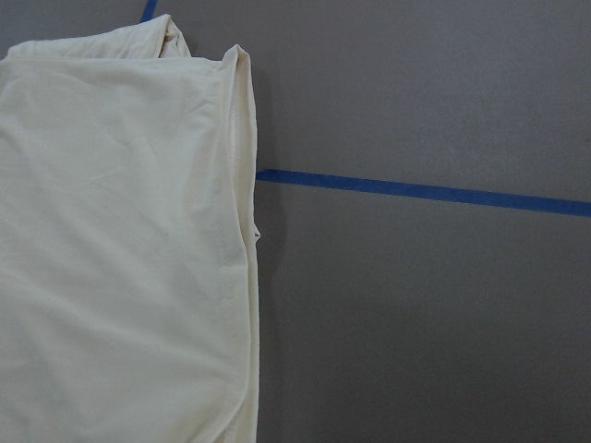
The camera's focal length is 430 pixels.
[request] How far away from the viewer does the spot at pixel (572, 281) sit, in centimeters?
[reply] 26.5
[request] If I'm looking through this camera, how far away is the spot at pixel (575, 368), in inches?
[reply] 9.8
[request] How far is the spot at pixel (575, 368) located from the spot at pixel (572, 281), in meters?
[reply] 0.052
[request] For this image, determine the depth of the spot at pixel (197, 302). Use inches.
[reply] 11.3
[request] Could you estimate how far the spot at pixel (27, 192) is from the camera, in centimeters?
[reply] 32.9
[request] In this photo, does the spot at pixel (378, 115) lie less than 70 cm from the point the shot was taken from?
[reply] yes
